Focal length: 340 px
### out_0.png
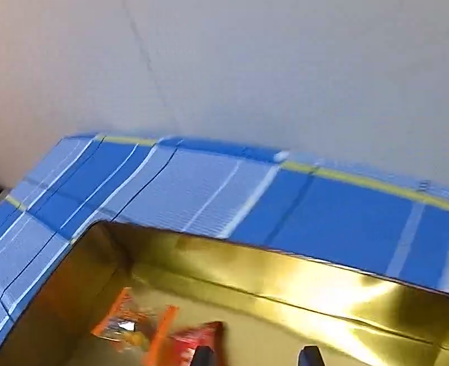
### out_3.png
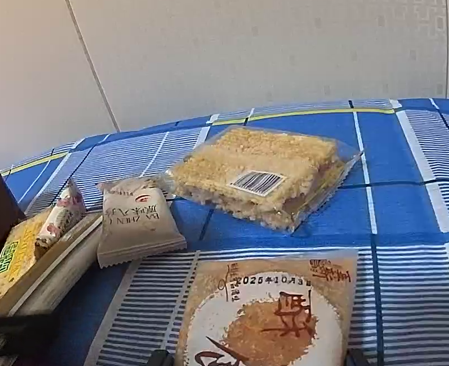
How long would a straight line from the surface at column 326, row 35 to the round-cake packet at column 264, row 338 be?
0.303 m

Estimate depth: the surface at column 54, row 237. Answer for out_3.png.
0.201 m

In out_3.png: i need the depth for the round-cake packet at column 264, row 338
0.105 m

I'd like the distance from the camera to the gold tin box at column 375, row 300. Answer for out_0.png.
0.155 m

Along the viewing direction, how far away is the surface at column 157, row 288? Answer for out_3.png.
0.171 m

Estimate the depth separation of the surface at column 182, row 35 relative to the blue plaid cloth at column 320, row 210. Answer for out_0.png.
0.091 m

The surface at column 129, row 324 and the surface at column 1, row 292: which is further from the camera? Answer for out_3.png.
the surface at column 1, row 292

